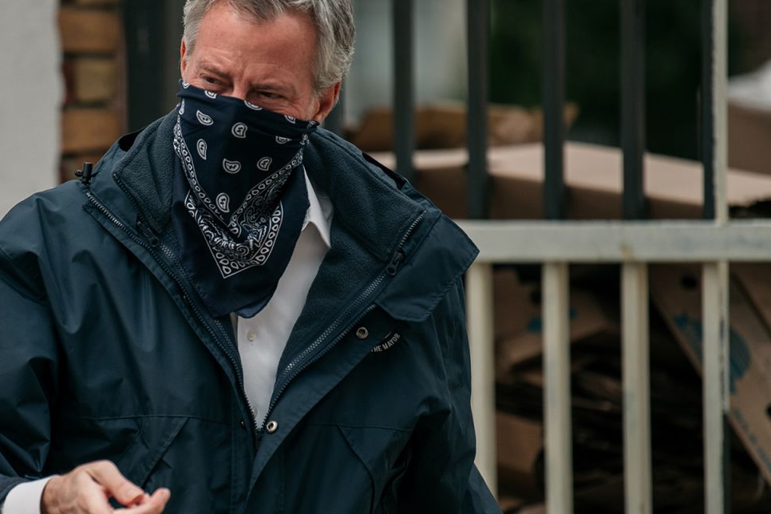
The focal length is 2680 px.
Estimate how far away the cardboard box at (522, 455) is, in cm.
710.9
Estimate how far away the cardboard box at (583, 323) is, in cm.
725.4
